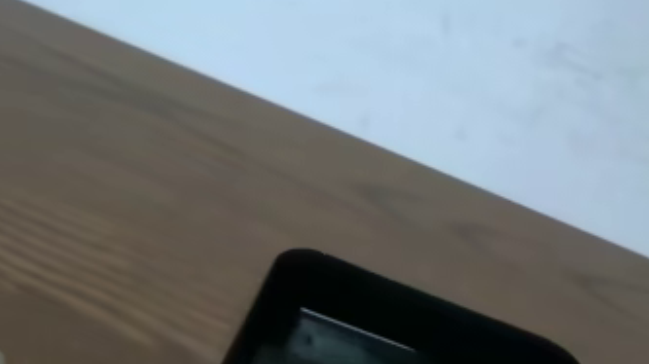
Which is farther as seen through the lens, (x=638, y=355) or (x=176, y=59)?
(x=176, y=59)

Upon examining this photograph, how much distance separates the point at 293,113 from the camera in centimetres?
62.3

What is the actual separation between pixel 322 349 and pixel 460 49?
32.1 cm

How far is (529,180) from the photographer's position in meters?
0.596

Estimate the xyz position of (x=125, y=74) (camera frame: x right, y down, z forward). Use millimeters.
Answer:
(-172, -92, 581)

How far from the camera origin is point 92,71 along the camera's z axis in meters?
0.567

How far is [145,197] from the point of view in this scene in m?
0.431

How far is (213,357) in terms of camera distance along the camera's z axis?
32.6cm

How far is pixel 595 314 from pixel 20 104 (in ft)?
1.520

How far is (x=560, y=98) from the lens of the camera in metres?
0.559

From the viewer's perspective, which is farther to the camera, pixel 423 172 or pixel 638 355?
pixel 423 172

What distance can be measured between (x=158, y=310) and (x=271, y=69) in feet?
1.040

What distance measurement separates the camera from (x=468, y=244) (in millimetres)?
513

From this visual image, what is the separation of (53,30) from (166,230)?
302mm

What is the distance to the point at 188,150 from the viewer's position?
502 mm

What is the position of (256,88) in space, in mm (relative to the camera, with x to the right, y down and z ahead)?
(-63, -87, 619)

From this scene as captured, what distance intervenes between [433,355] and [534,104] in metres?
0.299

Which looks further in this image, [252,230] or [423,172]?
[423,172]

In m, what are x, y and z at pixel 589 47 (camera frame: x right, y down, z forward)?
(0.228, -0.115, 0.536)

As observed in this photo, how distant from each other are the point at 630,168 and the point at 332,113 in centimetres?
28.4

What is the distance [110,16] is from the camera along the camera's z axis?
0.619 meters
